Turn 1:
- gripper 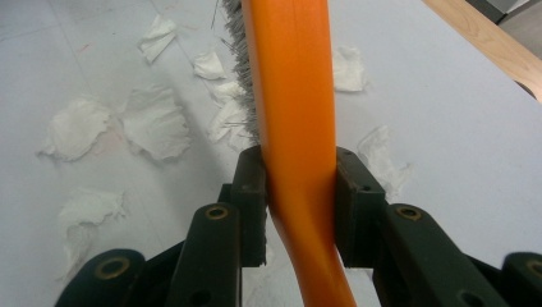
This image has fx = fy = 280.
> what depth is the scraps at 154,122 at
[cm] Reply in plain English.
As far as I can tell, the scraps at 154,122 are 23.0 cm from the camera.
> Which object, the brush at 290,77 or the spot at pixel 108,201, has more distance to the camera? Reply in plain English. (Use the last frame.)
Of the two, the brush at 290,77 and the spot at pixel 108,201, the farther is the spot at pixel 108,201.
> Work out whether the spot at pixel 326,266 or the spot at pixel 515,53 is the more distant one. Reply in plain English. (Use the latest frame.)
Measured from the camera, the farther of the spot at pixel 326,266 and the spot at pixel 515,53 is the spot at pixel 515,53.
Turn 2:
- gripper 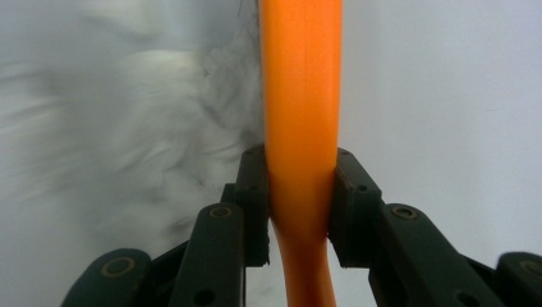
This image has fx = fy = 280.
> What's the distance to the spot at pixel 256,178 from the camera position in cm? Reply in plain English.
The z-distance from the camera to the spot at pixel 256,178 is 8.3 cm.
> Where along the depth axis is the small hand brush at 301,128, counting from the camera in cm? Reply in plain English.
Along the camera's viewing axis, the small hand brush at 301,128 is 8.1 cm out.
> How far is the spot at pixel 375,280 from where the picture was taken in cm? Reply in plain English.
The spot at pixel 375,280 has a depth from the camera of 7.6 cm.
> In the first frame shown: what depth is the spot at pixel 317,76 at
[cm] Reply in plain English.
The spot at pixel 317,76 appears at a camera distance of 7.9 cm.
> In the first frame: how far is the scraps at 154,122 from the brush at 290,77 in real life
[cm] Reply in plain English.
The Euclidean distance from the brush at 290,77 to the scraps at 154,122 measures 18.2 cm.
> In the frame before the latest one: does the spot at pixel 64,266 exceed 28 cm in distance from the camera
No
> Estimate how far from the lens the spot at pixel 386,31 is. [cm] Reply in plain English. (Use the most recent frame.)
Measured from the camera, the spot at pixel 386,31 is 15.6 cm away.
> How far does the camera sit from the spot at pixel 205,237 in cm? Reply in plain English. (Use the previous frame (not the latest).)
The range from the camera to the spot at pixel 205,237 is 6.2 cm.
